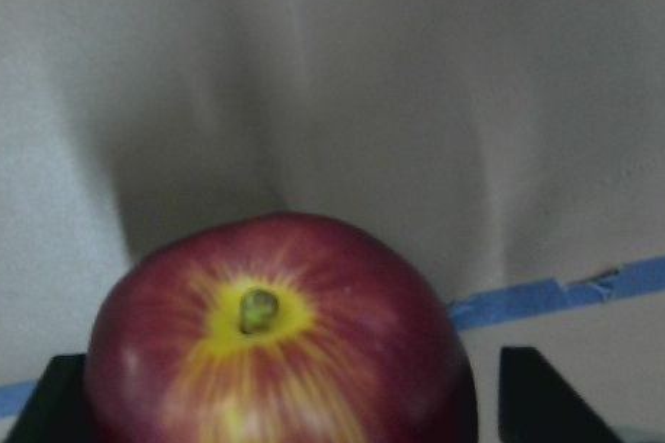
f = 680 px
Prompt: In gripper terms, how much left/right and up/down until the tool tip points at the dark apple at column 270, row 343? Measure in mm. No need to be exact. Spell it out.
Response: six millimetres to the left; twenty-two millimetres up

